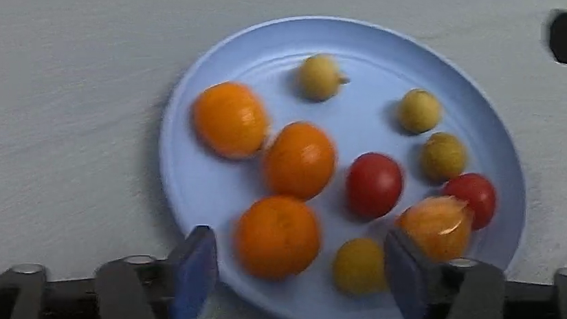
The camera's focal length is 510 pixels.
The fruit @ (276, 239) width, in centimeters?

Approximately 3.9 cm.

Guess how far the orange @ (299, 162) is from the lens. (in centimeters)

I'd estimate 24.1 cm.

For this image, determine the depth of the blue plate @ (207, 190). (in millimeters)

It's about 249 mm away.

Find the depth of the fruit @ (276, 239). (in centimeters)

21.8 cm, roughly.

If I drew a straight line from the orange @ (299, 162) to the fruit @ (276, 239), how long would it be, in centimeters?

Around 4.1 cm, point to point.

